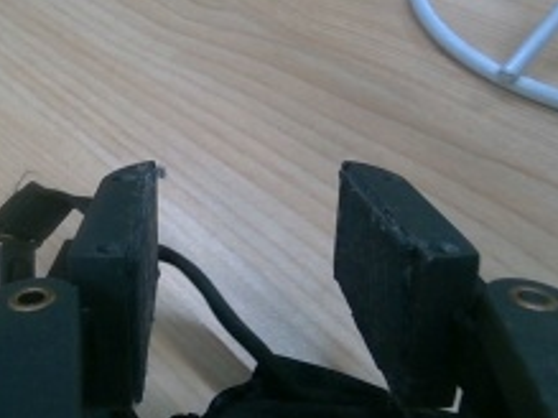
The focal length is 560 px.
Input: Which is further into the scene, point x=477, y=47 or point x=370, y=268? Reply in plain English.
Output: That would be point x=477, y=47.
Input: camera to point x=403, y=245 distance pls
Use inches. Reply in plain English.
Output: Estimated at 3.0 in.
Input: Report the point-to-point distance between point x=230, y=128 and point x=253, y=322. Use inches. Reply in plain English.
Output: roughly 2.5 in
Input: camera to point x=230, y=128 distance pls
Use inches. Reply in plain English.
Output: Point x=230, y=128 sits about 6.6 in away.
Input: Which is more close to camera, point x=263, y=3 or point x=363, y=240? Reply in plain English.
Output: Point x=363, y=240 is closer.
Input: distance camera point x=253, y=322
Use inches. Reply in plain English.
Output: 5.1 in or so.
